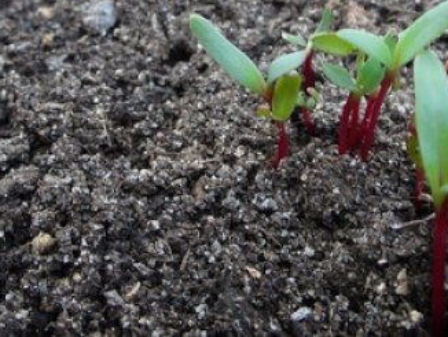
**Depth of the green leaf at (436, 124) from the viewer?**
around 209 mm

